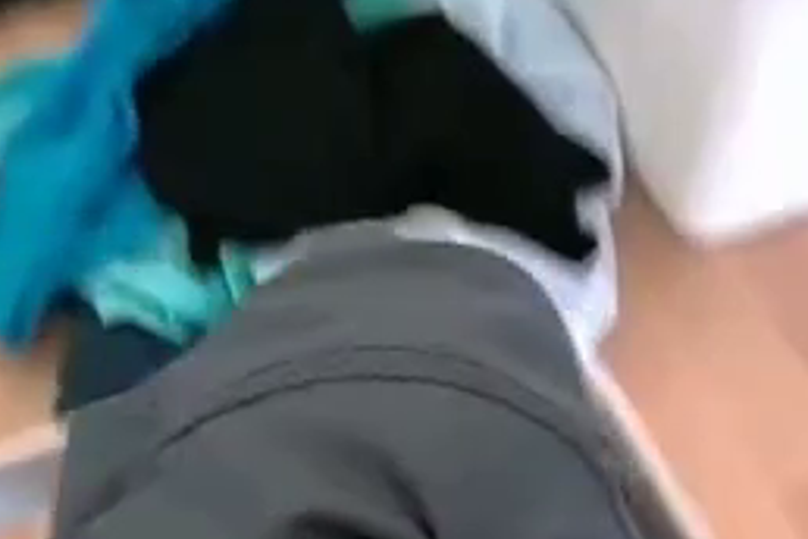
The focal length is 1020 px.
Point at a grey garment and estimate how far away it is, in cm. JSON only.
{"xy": [374, 434], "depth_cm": 10.0}
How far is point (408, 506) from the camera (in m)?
0.096
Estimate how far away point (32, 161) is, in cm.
52.5
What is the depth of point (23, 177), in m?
0.523
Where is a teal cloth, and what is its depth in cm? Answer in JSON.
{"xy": [145, 286], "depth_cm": 49.7}
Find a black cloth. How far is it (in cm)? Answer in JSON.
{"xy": [327, 123], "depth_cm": 49.2}
